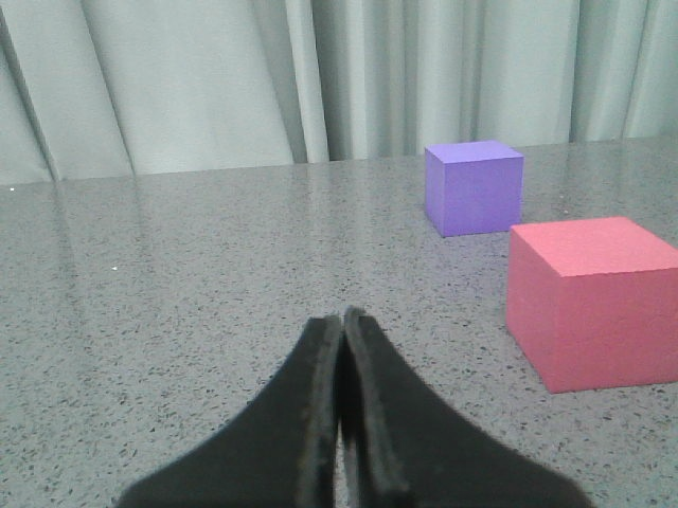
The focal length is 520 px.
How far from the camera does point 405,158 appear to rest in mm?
646

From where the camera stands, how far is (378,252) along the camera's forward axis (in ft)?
1.27

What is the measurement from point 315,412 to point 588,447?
17.2 centimetres

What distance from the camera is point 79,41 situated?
581 millimetres

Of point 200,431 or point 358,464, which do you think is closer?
point 358,464

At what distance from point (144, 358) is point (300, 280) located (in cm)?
11.1

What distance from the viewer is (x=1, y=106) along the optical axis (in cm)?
59.6

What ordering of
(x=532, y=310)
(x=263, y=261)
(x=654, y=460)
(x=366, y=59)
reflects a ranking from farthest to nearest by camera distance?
(x=366, y=59) > (x=263, y=261) > (x=532, y=310) > (x=654, y=460)

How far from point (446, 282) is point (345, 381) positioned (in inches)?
9.36

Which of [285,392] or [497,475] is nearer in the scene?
[497,475]

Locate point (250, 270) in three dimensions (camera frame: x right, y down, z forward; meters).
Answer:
(-0.064, 0.029, 0.371)

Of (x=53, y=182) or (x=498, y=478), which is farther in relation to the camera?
(x=53, y=182)

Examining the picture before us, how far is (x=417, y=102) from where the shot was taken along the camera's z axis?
2.154 feet

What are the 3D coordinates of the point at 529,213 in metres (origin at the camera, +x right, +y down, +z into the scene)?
(0.160, -0.015, 0.442)

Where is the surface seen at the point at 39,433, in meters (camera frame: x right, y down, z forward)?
(-0.132, 0.089, 0.230)

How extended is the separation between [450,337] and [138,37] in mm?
511

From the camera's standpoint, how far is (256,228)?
1.472 feet

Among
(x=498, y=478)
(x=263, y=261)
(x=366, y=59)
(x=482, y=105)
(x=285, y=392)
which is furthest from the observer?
(x=482, y=105)

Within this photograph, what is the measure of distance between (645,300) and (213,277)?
26.0 cm

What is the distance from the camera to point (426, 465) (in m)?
0.06

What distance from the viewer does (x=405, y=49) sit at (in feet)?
2.11

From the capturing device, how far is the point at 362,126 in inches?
25.70

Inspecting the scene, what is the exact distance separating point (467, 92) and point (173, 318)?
19.44 inches
